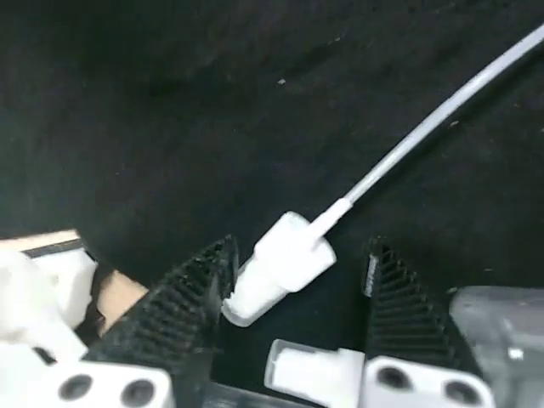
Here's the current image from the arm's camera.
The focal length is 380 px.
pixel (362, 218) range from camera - 141 mm
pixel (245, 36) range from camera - 141 mm
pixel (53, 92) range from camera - 159 mm
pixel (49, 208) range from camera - 168 mm
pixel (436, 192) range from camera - 134 mm
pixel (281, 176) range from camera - 145 mm
